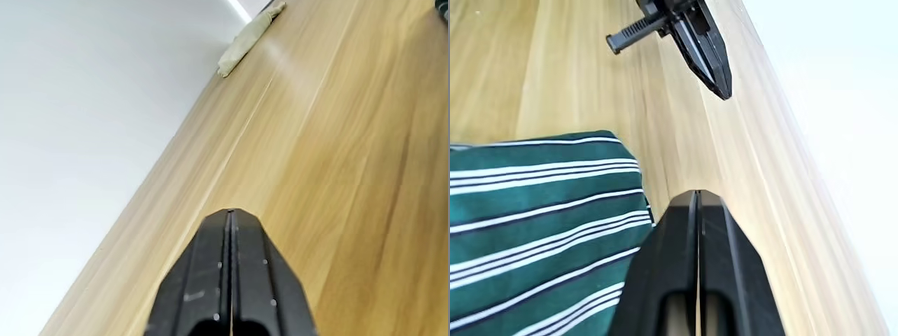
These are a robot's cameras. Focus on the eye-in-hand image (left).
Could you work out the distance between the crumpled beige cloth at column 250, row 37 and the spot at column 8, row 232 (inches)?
28.7 in
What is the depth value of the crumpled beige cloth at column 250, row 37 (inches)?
25.6 in
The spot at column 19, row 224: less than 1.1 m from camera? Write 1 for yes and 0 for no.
1
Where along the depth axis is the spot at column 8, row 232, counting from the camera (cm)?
47.0 cm
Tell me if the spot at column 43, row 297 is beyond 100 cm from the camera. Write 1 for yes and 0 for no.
0
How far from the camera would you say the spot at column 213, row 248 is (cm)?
6.6 cm
